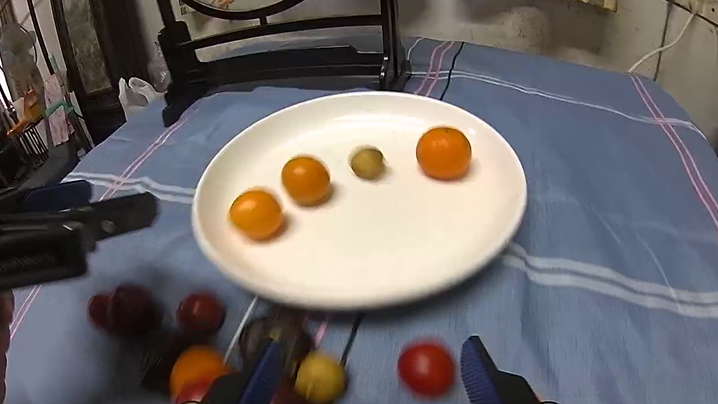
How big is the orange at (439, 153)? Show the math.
Physical span ≈ 4.4 cm
Endpoints: (416, 153), (471, 153)
Span in pixels = 471 - 416 = 55 px
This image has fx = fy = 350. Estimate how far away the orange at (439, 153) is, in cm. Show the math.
Depth = focal length · physical span / span in pixels = 350 · 4.4 / 55 = 28.0 cm
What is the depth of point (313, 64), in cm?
40.8
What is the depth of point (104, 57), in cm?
101.6
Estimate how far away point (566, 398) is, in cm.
16.0
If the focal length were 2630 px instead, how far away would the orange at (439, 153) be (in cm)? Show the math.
Depth = focal length · physical span / span in pixels = 2630 · 4.4 / 55 = 210.4 cm
